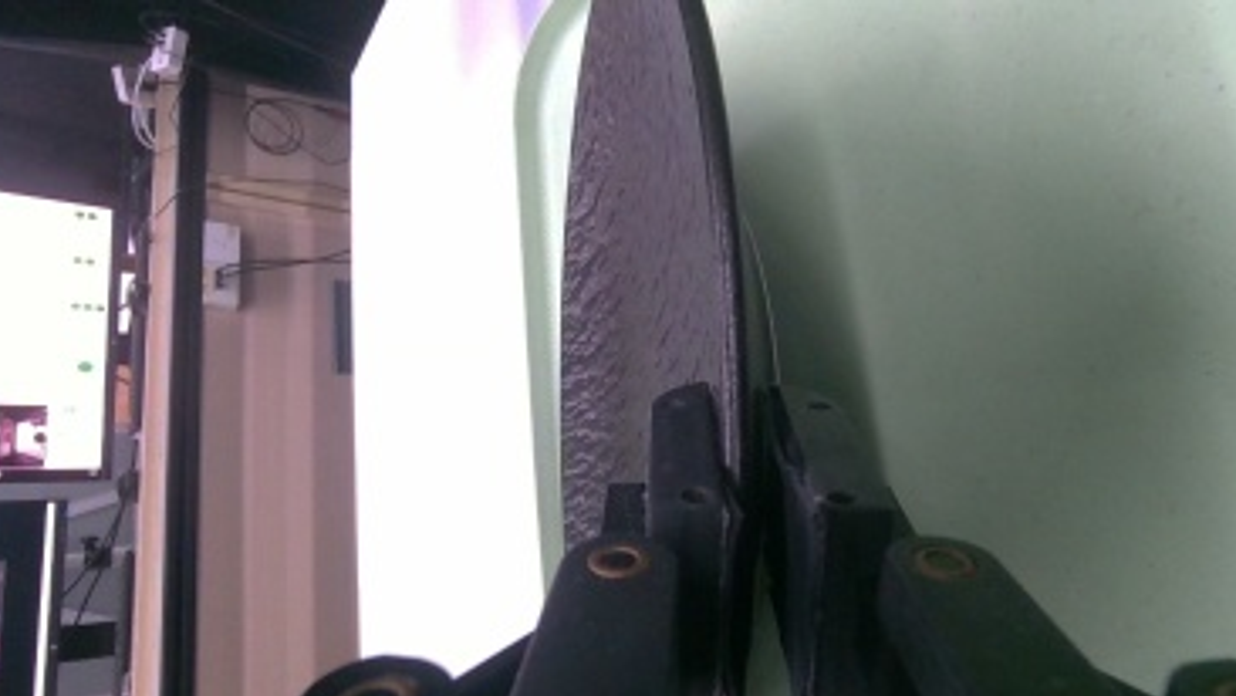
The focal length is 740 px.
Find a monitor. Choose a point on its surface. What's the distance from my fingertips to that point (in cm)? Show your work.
Where the fingertips would meet: pixel (728, 454), depth ≈ 11.4 cm
Monitor: pixel (32, 244), depth ≈ 157.5 cm
Ahead = object depth − fingertip depth = 157.5 − 11.4 = 146.1 cm
Right of the fingertips ≈ -138.4 cm
Down from the fingertips ≈ -35.6 cm
Distance = √(ahead² + right² + down²) = √(146.1² + (-138.4)² + (-35.6)²) = 204.4 cm
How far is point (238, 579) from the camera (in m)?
1.402
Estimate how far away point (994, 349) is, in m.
0.149
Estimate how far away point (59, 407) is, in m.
1.570
